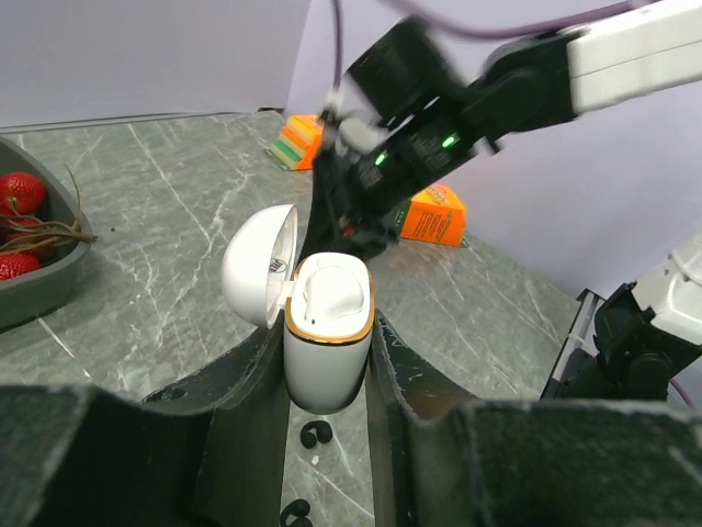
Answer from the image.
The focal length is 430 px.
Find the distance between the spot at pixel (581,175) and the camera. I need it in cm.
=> 66.4cm.
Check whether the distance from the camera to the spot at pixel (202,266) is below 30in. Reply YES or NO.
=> YES.
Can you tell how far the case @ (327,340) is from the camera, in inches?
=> 3.9in.
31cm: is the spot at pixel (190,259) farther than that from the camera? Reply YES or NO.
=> YES.
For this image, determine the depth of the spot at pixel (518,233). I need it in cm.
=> 75.3cm.
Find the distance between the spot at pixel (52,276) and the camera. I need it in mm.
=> 330mm.
